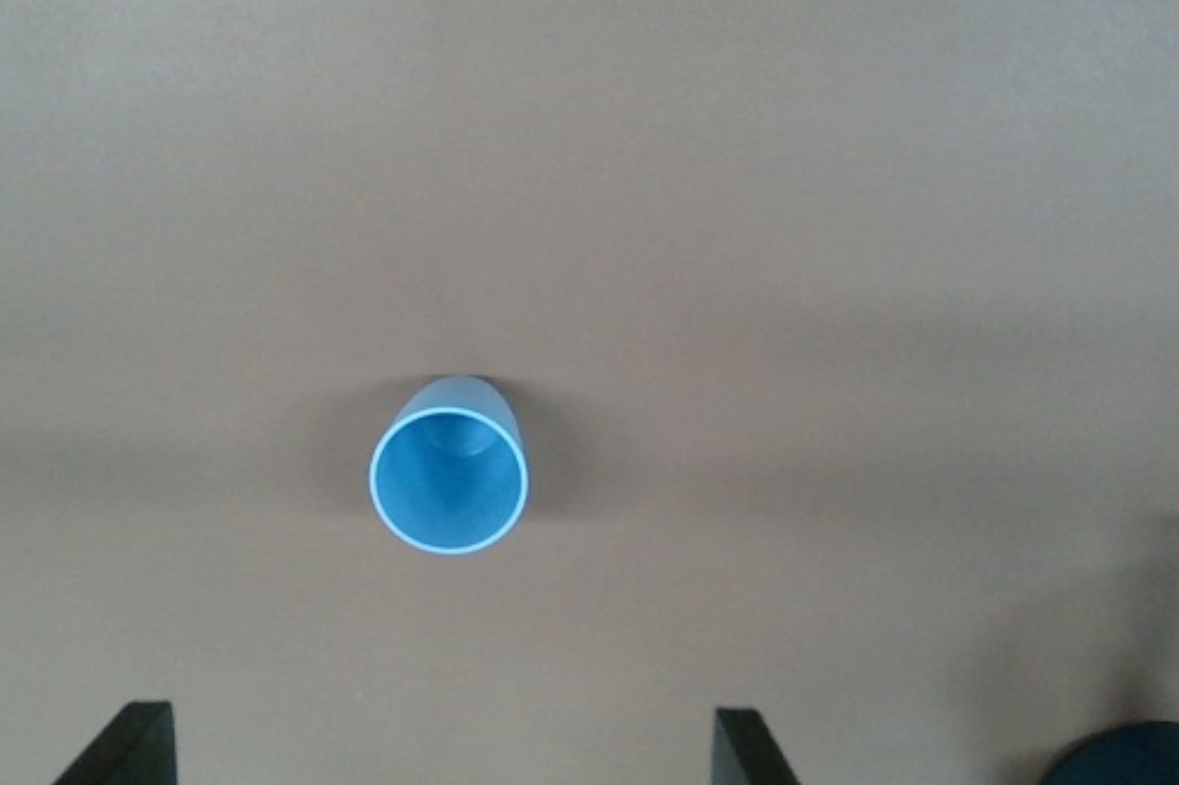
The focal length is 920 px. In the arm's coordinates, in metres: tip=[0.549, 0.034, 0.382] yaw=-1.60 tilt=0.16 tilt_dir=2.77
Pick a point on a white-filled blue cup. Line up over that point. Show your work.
White-filled blue cup: at (446, 465)
Where the gripper would land: (523, 322)
Error right in the picture: about -0.047 m
Error up in the picture: about -0.085 m
Picture right, in the arm's axes = (cos(yaw), sin(yaw)) = (cos(-1.60), sin(-1.60)) = (-0.029, -1.000)
Picture up, in the arm's axes = (-sin(yaw), cos(yaw)) = (1.000, -0.029)
Move = error right * picture right + error up * picture up = -0.047 * (-0.029, -1.000) + (-0.085) * (1.000, -0.029) = (-0.084, 0.049) m
New position = tip + move = (0.549, 0.034) + (-0.084, 0.049) = (0.465, 0.083) m
Length of the move = sqrt((-0.084)^2 + 0.049^2) = 0.097 m
Lined up before moving (within 0.02 m)? 0.097 >= 0.02, so no
